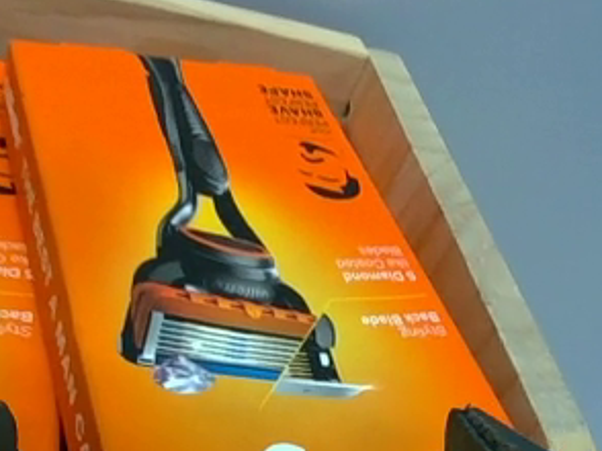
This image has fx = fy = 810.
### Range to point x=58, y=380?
16.8 cm

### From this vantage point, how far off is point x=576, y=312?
45.3 cm

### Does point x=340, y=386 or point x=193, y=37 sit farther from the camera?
Point x=193, y=37

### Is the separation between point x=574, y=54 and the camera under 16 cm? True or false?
False

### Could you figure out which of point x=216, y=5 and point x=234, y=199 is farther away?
Point x=216, y=5

